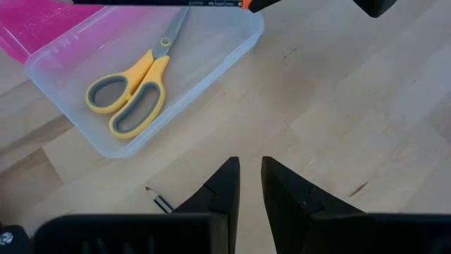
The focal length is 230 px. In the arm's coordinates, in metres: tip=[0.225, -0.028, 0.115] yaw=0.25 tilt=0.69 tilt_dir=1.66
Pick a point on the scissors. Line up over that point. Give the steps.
Scissors: at (138, 80)
Where the gripper would land: (221, 189)
Offset right in the image ~ -0.092 m
Offset up in the image ~ 0.112 m
Image right, in the arm's axes = (cos(yaw), sin(yaw)) = (cos(0.25), sin(0.25)) = (0.969, 0.247)
Image up, in the arm's axes = (-sin(yaw), cos(yaw)) = (-0.247, 0.969)
Move = offset right * image right + offset up * image up = -0.092 * (0.969, 0.247) + 0.112 * (-0.247, 0.969) = (-0.117, 0.086) m
Target = tip + move = (0.225, -0.028) + (-0.117, 0.086) = (0.108, 0.058) m
Distance to move = sqrt((-0.117)**2 + 0.086**2) = 0.145 m
Lined up to begin with (within 0.02 m)? 0.145 >= 0.02, so no
